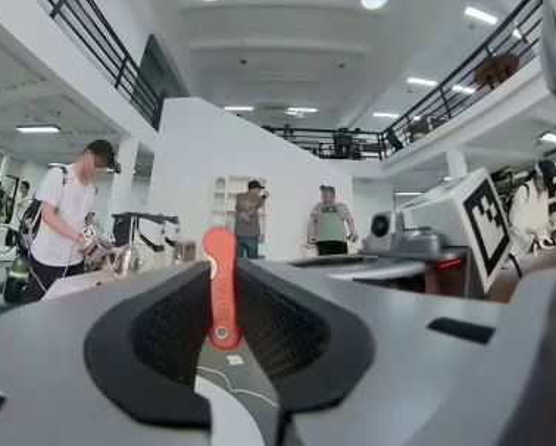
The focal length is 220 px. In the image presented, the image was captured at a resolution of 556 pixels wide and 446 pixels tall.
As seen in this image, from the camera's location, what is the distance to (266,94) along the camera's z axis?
21.497 ft

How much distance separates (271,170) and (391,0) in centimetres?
480.7

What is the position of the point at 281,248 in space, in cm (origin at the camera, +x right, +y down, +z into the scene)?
(6.4, 41.8, 385.9)

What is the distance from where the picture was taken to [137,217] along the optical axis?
7.870ft

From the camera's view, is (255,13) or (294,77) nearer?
(255,13)

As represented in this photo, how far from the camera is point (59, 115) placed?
2126 millimetres

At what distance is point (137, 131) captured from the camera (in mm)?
2829

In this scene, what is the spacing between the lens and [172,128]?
3572mm

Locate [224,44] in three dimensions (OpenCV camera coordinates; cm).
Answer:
(-119.7, -451.9, 435.2)

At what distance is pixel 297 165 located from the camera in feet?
13.20

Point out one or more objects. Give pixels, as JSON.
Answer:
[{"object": "knife", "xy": [219, 293]}]

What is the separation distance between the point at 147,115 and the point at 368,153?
5.89 metres

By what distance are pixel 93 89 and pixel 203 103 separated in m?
2.30

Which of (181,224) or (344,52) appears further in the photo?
(344,52)

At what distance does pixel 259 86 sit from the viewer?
6114mm

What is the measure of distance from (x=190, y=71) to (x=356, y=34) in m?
4.59

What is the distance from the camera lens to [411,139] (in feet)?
16.52
